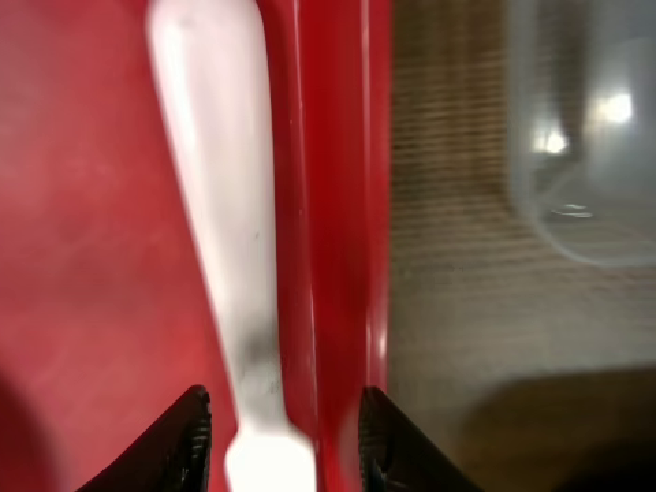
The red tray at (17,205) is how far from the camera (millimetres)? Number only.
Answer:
94
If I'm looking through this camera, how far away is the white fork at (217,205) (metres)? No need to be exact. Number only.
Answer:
0.09
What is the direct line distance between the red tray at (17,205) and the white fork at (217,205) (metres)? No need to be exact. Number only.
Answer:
0.05
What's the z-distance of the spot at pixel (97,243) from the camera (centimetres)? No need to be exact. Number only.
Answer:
10
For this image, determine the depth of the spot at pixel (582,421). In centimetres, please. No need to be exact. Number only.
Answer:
14
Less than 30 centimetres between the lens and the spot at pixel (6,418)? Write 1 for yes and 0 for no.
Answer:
1
